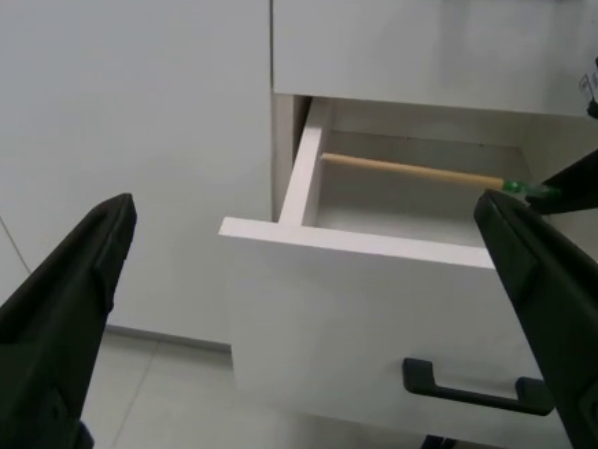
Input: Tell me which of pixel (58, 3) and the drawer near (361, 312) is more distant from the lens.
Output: pixel (58, 3)
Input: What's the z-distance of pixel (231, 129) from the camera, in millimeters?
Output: 462 mm
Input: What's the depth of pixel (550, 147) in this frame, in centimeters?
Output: 58.4 cm
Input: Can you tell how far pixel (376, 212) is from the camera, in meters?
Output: 0.569 m
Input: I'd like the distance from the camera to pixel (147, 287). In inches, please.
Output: 25.1 in
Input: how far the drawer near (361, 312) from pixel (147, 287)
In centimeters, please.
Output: 42.3 cm
